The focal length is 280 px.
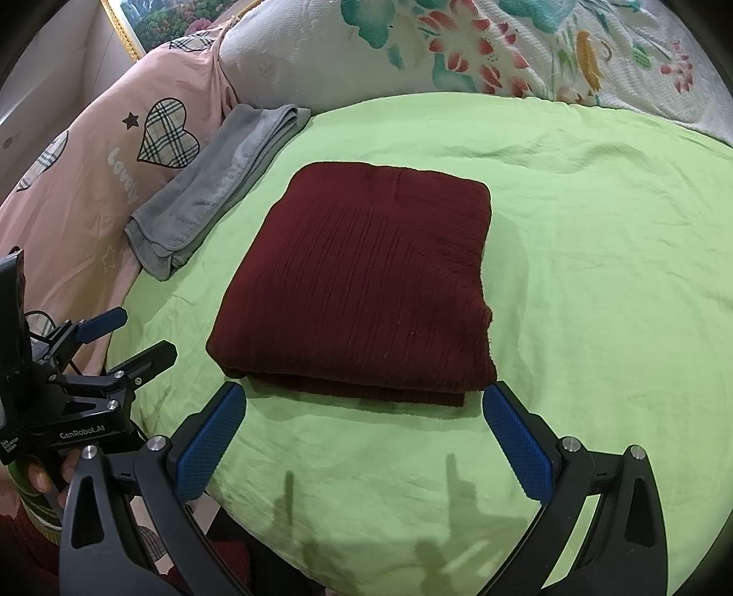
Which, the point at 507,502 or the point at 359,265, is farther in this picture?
the point at 359,265

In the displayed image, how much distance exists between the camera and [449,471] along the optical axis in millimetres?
161

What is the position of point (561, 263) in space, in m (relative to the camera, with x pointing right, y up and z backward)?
(0.184, 0.037, -0.215)

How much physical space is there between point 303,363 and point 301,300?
0.045 meters

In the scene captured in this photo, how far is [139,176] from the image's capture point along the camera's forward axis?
1.509 ft

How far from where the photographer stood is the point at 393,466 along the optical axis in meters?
0.174

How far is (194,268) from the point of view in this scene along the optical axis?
433mm

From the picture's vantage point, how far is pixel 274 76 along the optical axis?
0.509 metres

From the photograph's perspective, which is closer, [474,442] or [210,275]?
[474,442]

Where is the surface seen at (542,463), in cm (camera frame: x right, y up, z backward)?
(5.3, -4.7, -6.1)

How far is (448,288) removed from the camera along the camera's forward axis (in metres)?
0.187

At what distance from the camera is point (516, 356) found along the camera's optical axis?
0.628 feet

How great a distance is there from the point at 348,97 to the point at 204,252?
17.94 inches

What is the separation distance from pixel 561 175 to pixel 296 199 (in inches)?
13.01

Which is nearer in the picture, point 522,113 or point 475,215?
point 475,215

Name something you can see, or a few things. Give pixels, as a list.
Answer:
- pale wall (50, 63)

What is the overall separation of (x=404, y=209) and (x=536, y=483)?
0.781 feet

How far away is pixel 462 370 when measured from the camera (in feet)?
0.525
